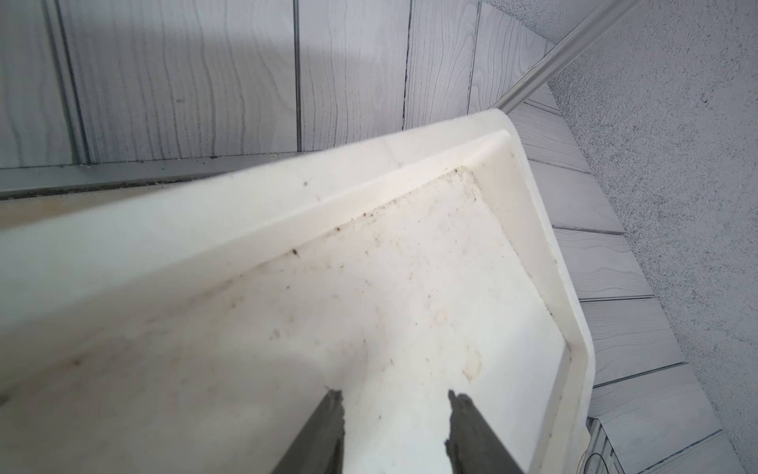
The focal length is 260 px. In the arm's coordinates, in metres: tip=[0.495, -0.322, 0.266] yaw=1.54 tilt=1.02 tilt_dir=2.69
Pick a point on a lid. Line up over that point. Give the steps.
Lid: pixel (410, 287)
Going straight down, the gripper lands at: (372, 398)
Error right in the picture ≈ 0.021 m
Error up in the picture ≈ 0.046 m
Picture right, in the arm's axes = (cos(yaw), sin(yaw)) = (cos(1.54), sin(1.54)) = (0.031, 1.000)
Picture up, in the arm's axes = (-sin(yaw), cos(yaw)) = (-1.000, 0.031)
Move = error right × picture right + error up × picture up = 0.021 × (0.031, 1.000) + 0.046 × (-1.000, 0.031) = (-0.045, 0.022) m
Goal = tip + move = (0.495, -0.322) + (-0.045, 0.022) = (0.450, -0.300) m
Distance to move = √((-0.045)² + 0.022²) = 0.050 m
Lined up already (within 0.02 m)? 0.050 ≥ 0.02, so no
